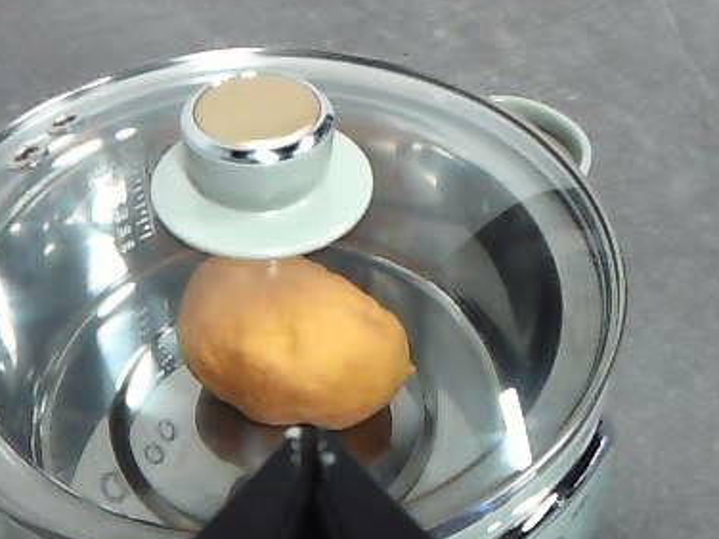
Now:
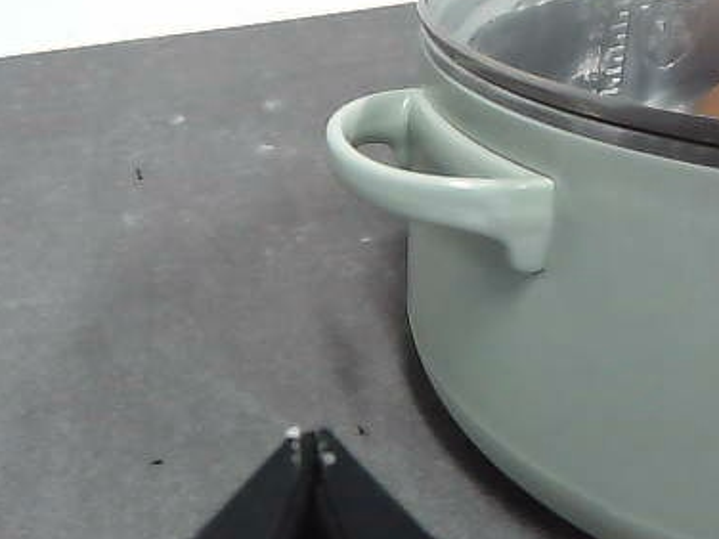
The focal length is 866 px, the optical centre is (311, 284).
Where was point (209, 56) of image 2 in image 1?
out of view
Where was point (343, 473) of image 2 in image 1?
on the gripper
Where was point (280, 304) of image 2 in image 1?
out of view
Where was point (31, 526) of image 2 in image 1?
out of view
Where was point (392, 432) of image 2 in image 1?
out of view
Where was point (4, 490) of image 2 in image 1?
out of view
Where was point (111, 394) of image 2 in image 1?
out of view
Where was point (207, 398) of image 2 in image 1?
out of view
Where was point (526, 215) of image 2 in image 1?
out of view
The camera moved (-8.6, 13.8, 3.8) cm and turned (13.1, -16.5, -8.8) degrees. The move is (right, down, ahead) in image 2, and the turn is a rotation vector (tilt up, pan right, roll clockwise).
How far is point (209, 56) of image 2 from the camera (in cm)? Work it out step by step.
Match in image 1: out of view, so can't triangulate
Depth by eye ≈ 67.4 cm
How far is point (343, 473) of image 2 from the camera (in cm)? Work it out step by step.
Match in image 1: it moves with the camera, so can't triangulate
Depth by eye ≈ 11.3 cm
